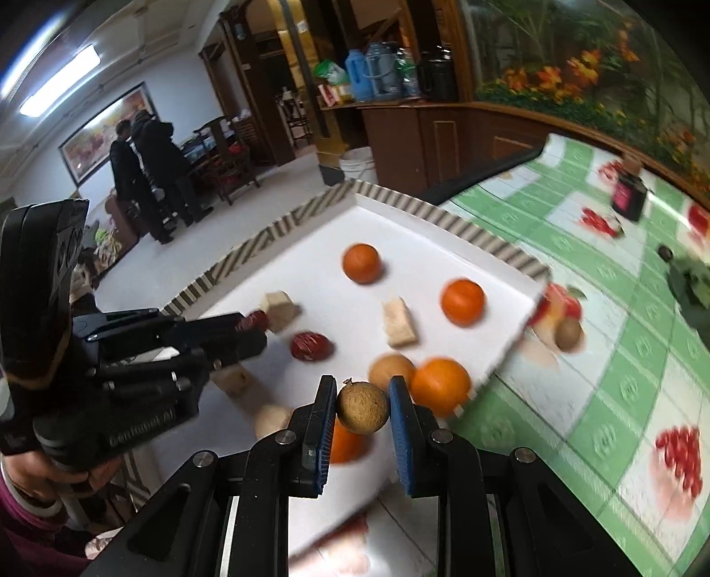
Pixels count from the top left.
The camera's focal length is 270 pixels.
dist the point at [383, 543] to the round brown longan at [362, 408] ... 3.4 inches
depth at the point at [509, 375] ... 6.2 inches
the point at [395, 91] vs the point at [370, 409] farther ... The point at [395, 91]
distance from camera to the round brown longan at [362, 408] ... 4.2 inches
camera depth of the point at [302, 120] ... 132.8 inches
